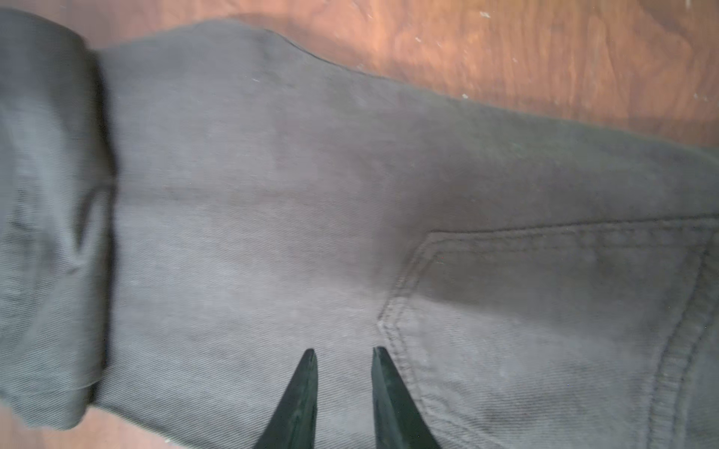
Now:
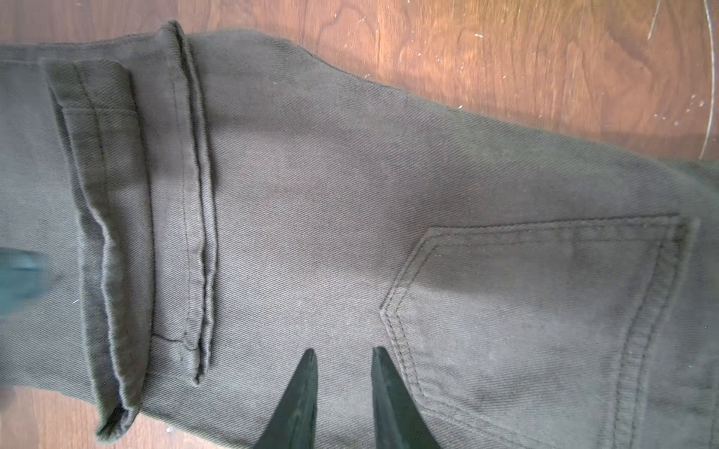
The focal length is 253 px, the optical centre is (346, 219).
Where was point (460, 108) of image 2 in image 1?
[463, 98]
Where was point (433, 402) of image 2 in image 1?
[438, 420]
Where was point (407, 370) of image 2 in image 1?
[409, 386]
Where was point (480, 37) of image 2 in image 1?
[486, 16]
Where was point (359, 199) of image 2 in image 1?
[354, 202]
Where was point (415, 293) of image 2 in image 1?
[417, 303]
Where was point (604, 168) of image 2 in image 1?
[633, 160]
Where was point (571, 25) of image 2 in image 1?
out of view
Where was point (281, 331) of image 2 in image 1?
[275, 343]
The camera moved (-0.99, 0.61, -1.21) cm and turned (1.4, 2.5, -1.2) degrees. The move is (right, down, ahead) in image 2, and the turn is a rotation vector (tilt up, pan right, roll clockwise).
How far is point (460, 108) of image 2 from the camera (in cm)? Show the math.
Match in image 1: (463, 98)
Lens distortion: small
Corrected for the turn = (463, 98) rotated by (-1.4, -2.5, 1.2) degrees = (451, 110)
Shift in x = 451 - 460 = -9 px, too small to triangulate
Estimated depth ≈ 16.0 cm
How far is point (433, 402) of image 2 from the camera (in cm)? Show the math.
Match in image 1: (438, 420)
Lens distortion: small, but non-square pixels can throw off triangulation
Estimated depth ≈ 15.4 cm
